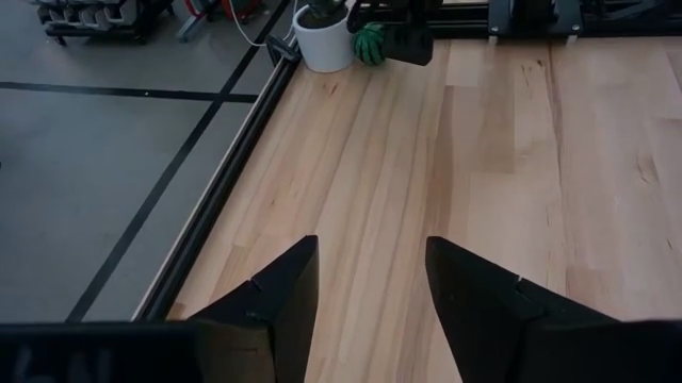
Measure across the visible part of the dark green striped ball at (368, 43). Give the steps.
True size ≈ 5.9 cm
Edges: (367, 25), (370, 65)
Size in the image = √((370 − 367)² + (65 − 25)²) = 40 px
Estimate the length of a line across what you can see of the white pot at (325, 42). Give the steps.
True size ≈ 7.9 cm
Edges: (298, 43), (348, 32)
Size in the image = √((348 − 298)² + (43 − 32)²) = 51 px
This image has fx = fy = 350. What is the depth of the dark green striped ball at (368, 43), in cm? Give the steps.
Depth = focal length × true size ÷ size in the image = 350 × 5.9 ÷ 40 = 51.6 cm
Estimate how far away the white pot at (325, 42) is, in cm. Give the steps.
Depth = focal length × true size ÷ size in the image = 350 × 7.9 ÷ 51 = 54.2 cm
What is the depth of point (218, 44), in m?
2.383
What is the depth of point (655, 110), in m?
0.409
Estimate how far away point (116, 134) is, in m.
1.984
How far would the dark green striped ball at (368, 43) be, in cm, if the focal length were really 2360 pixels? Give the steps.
Depth = focal length × true size ÷ size in the image = 2360 × 5.9 ÷ 40 = 348.1 cm
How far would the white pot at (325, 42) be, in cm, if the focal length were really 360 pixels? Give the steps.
Depth = focal length × true size ÷ size in the image = 360 × 7.9 ÷ 51 = 55.8 cm
